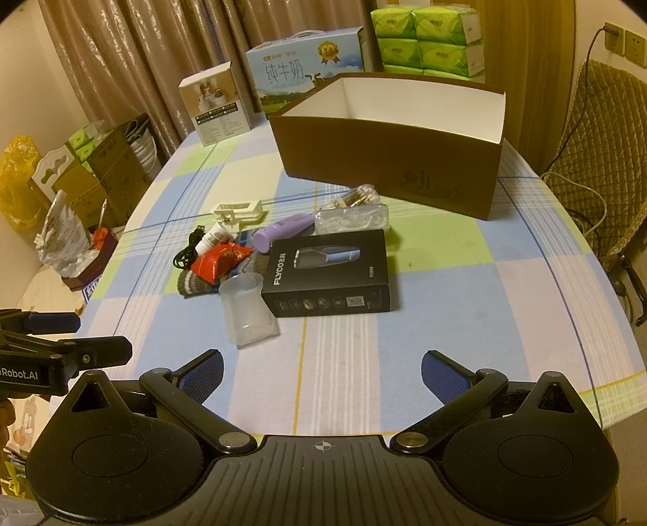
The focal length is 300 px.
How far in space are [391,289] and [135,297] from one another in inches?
14.55

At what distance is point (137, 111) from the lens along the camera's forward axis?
1373 mm

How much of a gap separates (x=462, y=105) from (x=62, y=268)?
4.609ft

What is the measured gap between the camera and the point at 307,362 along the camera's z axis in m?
0.289

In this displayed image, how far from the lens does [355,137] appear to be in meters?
0.371

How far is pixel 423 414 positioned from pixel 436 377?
0.154 meters

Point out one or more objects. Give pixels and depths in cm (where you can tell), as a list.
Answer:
- clear plastic cup (246,307)
- red packet (220,259): 34.5 cm
- clear packet (352,216)
- open brown box (387,158): 37.2 cm
- purple tube (282,232): 36.4 cm
- padded chair (598,161)

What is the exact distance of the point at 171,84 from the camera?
4.147 feet

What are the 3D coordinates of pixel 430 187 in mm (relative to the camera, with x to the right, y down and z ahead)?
(144, -123, 372)

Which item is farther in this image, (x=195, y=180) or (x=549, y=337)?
(x=195, y=180)

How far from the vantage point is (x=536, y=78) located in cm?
59.0

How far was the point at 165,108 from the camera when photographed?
4.491 ft

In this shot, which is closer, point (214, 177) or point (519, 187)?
point (519, 187)

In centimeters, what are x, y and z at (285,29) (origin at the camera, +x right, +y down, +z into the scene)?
(-18.3, -124.0, 111.0)

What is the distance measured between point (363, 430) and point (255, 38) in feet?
5.457

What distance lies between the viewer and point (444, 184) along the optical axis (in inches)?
13.91

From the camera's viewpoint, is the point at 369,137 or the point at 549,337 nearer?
the point at 549,337

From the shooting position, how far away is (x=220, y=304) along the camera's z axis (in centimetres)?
35.8
